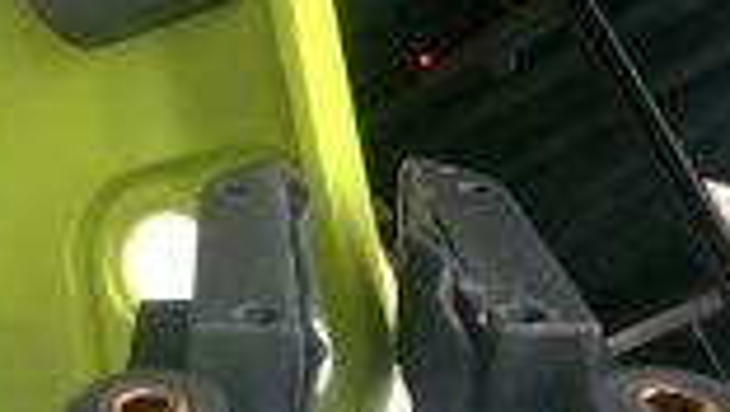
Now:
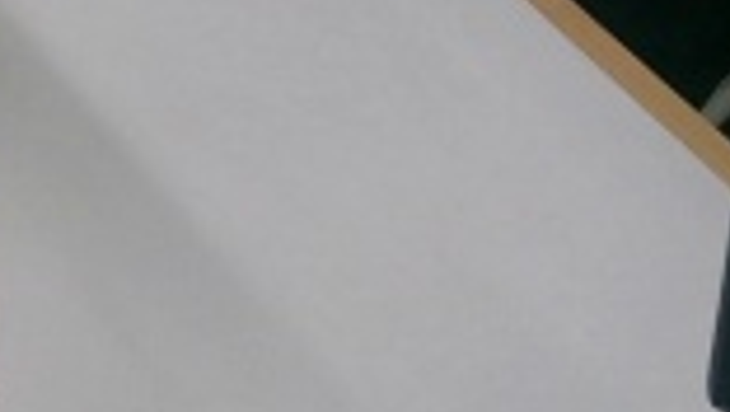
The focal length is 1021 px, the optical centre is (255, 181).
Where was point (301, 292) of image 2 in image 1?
out of view
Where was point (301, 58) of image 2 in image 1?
out of view
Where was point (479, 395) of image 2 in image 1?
out of view
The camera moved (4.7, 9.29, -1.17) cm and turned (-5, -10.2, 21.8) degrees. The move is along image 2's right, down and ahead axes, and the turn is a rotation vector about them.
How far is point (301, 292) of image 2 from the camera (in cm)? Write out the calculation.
In image 1: out of view, so can't triangulate
Estimated depth ≈ 26.1 cm
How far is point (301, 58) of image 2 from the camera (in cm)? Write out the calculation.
In image 1: out of view, so can't triangulate
Estimated depth ≈ 34.3 cm
